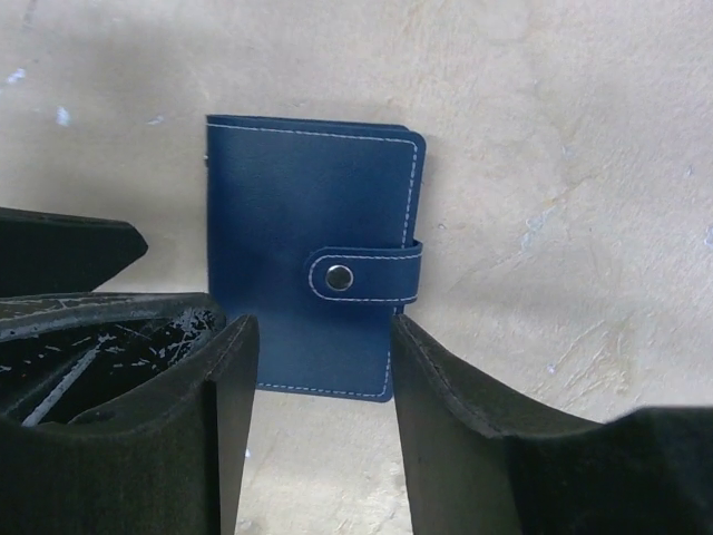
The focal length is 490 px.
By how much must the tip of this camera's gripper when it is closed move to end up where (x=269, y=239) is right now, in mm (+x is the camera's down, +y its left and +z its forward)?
(-28, 22, 25)

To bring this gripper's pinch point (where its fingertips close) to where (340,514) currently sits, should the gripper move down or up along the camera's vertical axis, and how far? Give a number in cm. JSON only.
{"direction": "down", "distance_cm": 10.5}

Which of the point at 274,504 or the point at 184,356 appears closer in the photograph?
the point at 184,356

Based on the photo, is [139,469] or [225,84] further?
[225,84]

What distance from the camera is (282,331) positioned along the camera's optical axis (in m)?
0.18

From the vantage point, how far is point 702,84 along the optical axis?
0.18 metres

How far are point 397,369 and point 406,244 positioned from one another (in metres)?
0.06

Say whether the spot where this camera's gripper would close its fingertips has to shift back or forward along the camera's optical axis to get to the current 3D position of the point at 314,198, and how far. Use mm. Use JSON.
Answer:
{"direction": "forward", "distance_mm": 20}

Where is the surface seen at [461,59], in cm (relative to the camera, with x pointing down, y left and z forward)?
(-7.4, -3.7, 17.4)

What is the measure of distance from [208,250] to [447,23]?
4.62 inches

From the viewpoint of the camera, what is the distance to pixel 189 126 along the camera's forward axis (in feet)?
0.59

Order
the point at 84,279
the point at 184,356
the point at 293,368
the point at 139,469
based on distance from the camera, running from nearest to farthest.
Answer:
1. the point at 139,469
2. the point at 184,356
3. the point at 84,279
4. the point at 293,368

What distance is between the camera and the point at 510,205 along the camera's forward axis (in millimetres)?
190

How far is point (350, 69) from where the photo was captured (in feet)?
0.58

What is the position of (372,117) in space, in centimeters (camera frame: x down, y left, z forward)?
(-5.5, -0.6, 18.0)

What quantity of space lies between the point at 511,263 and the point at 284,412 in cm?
11.9

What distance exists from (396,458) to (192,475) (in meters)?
0.17

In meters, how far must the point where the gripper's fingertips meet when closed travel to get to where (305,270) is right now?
0.03

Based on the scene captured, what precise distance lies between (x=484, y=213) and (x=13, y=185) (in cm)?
18.9

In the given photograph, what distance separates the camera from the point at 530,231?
193 mm

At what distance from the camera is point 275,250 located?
0.17m

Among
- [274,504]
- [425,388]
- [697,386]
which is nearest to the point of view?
[425,388]

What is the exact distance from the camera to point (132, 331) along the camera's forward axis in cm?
11.6

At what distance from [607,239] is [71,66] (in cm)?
21.5

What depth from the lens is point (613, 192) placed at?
188 mm

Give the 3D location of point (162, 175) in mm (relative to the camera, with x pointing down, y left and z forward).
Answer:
(-36, 77, 187)

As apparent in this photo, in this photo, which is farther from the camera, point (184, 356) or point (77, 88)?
point (77, 88)
